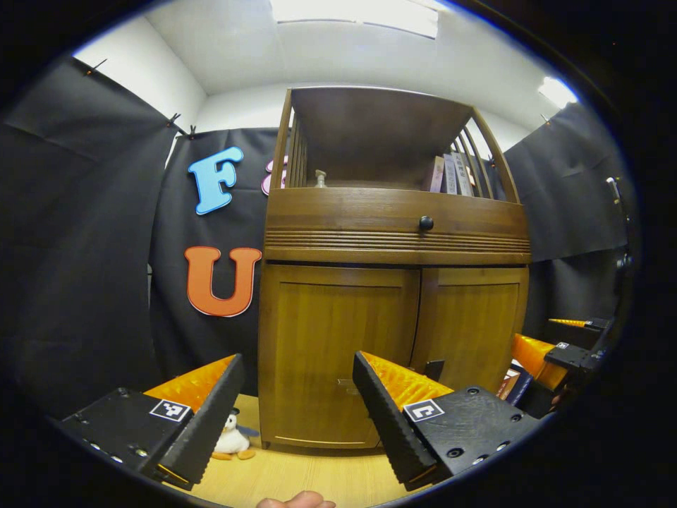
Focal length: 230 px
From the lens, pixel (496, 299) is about 334 millimeters away.
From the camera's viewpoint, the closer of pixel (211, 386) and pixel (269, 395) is pixel (211, 386).
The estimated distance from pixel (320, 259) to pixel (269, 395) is 308 millimeters.
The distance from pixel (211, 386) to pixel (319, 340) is 277 millimeters.
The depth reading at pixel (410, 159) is 780 millimeters.
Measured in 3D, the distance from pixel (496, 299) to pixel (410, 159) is 673 millimeters.
